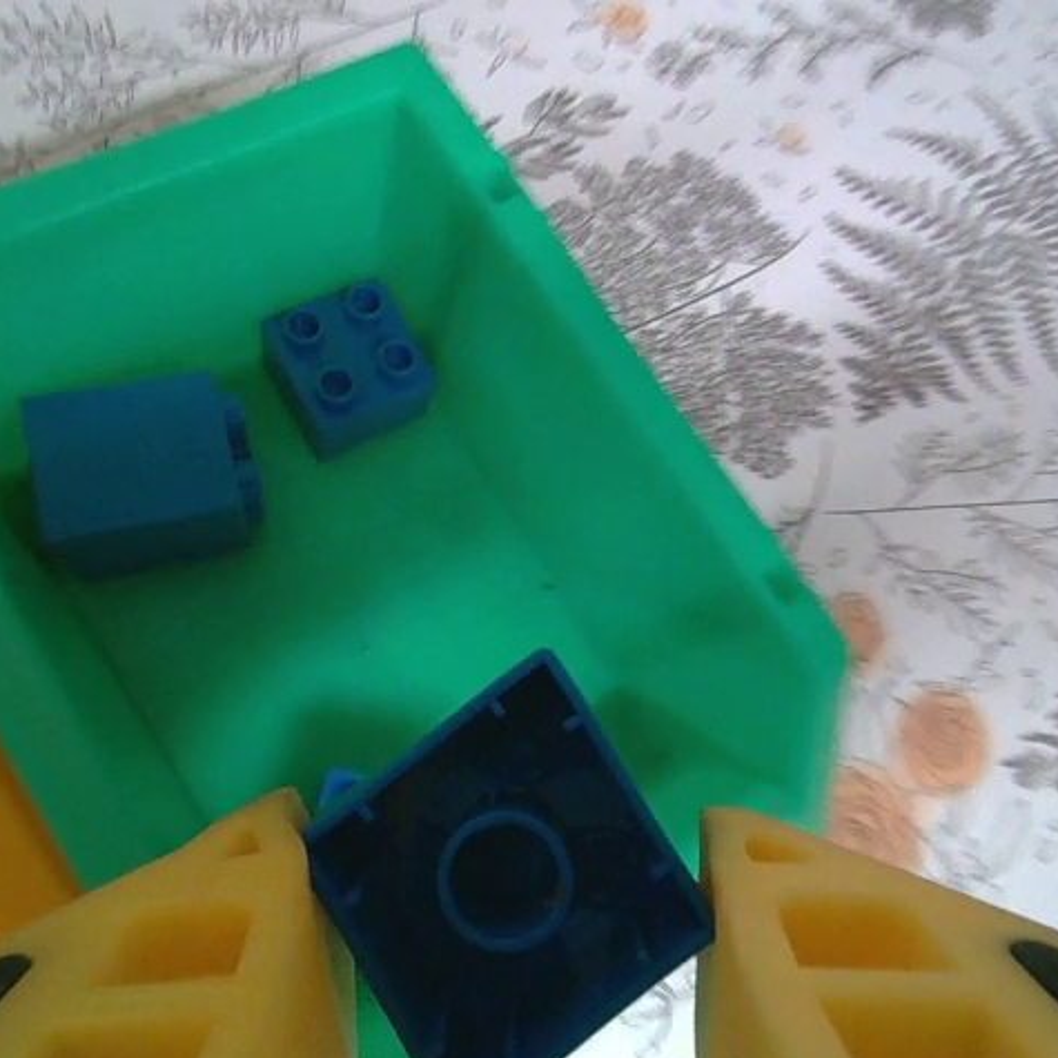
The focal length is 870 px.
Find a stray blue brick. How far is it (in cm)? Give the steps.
Position in the image: (502, 880)
Edges: (364, 970), (641, 799)
Span in the image = sqrt((641 - 364)^2 + (970 - 799)^2) = 326 px
Actual span: about 2.9 cm
Depth = focal length * actual span / span in the image = 870 * 2.9 / 326 = 7.7 cm
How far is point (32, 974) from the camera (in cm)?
6.2
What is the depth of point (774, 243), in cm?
27.0
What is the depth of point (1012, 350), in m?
0.28
